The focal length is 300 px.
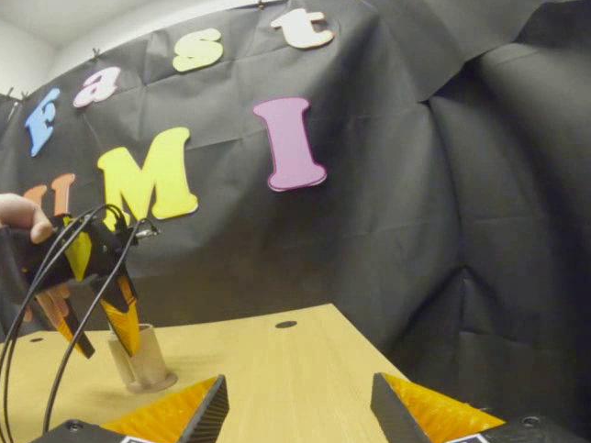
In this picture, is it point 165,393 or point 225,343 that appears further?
point 225,343

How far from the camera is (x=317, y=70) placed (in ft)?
2.715

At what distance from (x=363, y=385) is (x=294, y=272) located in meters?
0.491

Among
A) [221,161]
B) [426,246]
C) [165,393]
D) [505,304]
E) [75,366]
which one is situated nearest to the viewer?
[165,393]

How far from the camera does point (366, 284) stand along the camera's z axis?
0.757 m

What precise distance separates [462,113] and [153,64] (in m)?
1.134

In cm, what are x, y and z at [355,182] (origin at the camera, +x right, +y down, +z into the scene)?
(16.4, -12.1, 79.0)

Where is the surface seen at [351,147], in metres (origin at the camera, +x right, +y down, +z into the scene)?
(0.157, -0.240, 0.798)

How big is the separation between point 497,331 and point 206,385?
0.737 meters

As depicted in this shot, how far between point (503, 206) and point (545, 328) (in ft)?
1.070

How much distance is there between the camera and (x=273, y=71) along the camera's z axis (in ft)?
2.880

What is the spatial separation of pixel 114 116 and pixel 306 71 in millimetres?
745

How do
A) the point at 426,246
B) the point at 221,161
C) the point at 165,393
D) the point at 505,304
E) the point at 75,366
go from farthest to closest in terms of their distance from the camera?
the point at 221,161
the point at 426,246
the point at 505,304
the point at 75,366
the point at 165,393

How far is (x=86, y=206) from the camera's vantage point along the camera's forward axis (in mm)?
879

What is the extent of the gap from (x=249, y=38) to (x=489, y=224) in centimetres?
109.1

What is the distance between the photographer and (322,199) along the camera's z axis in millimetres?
796

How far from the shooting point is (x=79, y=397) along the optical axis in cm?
30.4

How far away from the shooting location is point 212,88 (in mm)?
911

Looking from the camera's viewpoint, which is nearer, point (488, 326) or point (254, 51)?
point (488, 326)

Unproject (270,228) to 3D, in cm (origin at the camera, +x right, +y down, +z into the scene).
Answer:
(-6.9, 2.2, 80.2)

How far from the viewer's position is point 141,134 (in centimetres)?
90.4

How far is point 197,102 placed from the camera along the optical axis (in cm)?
90.6

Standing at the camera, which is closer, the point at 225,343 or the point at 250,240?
the point at 225,343
